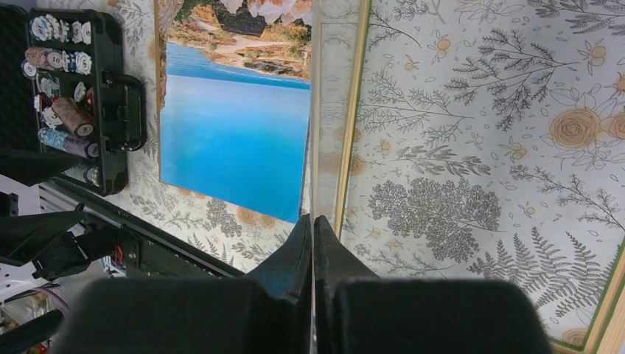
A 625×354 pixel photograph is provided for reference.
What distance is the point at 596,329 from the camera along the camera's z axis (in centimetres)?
33.5

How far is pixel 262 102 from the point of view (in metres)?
0.47

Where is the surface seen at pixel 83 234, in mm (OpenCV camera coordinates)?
(-496, 114, 674)

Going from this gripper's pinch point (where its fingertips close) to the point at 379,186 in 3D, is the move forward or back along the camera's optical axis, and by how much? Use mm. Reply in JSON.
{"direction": "forward", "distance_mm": 267}

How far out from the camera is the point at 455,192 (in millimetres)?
377

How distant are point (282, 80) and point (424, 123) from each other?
0.659 ft

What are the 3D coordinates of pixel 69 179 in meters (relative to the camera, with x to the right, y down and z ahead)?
(-0.507, -0.002, 0.650)

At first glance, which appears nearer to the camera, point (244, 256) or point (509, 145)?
point (509, 145)

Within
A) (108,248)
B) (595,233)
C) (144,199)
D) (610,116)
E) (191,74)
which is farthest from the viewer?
(108,248)

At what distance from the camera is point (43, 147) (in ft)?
2.22

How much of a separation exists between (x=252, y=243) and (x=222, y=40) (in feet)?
1.05

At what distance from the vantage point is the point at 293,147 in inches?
17.98

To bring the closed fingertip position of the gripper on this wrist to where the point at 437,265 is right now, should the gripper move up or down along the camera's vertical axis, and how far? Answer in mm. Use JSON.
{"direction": "down", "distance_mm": 90}

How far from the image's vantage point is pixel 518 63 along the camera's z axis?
0.32 m

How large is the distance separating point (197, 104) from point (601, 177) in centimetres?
53.6

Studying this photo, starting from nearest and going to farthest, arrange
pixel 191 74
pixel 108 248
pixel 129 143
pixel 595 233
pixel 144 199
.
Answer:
pixel 595 233
pixel 191 74
pixel 129 143
pixel 144 199
pixel 108 248

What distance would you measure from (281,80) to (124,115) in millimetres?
336

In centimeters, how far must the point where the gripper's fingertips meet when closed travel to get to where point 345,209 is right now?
30.0

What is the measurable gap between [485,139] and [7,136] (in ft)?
2.91

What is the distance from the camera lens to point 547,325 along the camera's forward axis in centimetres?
36.0

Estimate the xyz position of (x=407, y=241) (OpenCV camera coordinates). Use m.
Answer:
(0.120, 0.079, 0.415)

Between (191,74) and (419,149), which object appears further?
(191,74)

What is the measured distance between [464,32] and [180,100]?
436 mm

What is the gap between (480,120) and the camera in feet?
1.15

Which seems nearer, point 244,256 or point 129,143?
point 244,256

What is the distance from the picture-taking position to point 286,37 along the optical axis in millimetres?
429

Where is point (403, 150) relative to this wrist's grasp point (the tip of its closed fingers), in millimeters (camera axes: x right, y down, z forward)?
(110, -55, 245)
